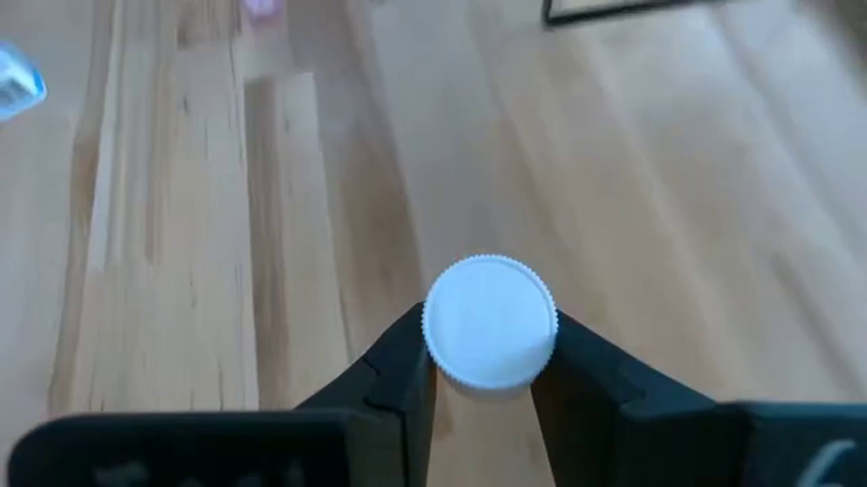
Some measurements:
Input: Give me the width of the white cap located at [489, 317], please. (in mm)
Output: Roughly 25 mm.
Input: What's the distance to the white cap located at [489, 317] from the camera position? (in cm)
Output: Roughly 8 cm.
